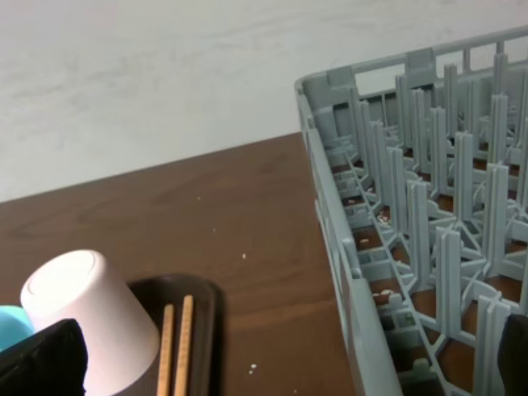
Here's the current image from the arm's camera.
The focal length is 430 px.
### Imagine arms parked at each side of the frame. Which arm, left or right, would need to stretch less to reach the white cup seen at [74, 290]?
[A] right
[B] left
B

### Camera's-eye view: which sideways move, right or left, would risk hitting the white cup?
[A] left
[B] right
A

